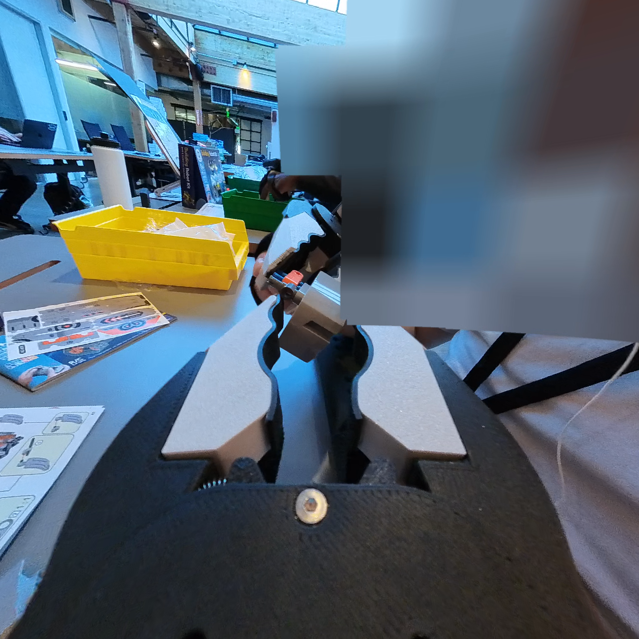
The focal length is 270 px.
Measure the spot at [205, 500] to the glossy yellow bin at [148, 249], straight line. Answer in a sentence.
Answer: The actual distance between the spot at [205, 500] and the glossy yellow bin at [148, 249] is close to 0.540 m.
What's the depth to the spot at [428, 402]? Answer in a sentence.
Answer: In camera coordinates, the spot at [428, 402] has a depth of 0.075 m.
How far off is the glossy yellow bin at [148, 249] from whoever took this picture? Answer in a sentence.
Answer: Seen from the camera, the glossy yellow bin at [148, 249] lies at a depth of 0.481 m.
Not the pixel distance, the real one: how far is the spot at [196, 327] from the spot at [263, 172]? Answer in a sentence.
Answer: In the real scene, the spot at [196, 327] and the spot at [263, 172] are separated by 1.508 m, point to point.
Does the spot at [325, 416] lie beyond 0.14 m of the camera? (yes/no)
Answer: Yes.
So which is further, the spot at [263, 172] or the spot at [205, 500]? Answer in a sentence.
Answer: Depth comparison of the spot at [263, 172] and the spot at [205, 500]: the farther is the spot at [263, 172].
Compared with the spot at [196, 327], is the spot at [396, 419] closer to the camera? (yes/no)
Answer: Yes.
